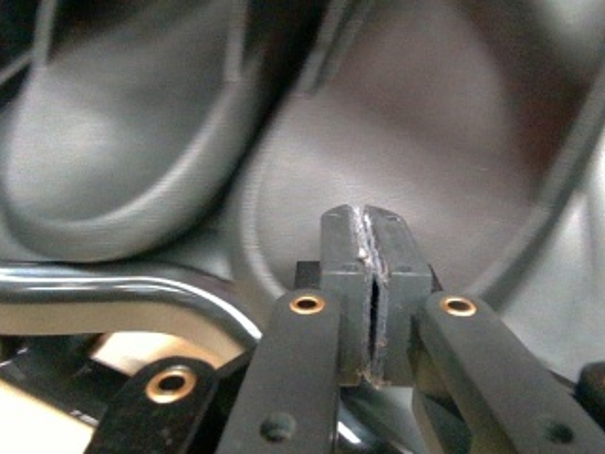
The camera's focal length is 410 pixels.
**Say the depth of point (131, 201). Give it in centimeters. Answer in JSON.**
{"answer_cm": 13.4}

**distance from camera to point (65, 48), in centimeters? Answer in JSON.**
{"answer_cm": 16.4}

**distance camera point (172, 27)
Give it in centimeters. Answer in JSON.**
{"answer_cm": 16.2}

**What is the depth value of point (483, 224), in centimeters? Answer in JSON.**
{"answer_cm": 13.9}

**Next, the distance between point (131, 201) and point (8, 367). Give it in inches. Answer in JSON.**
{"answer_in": 5.8}

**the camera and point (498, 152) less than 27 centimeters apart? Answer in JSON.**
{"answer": true}

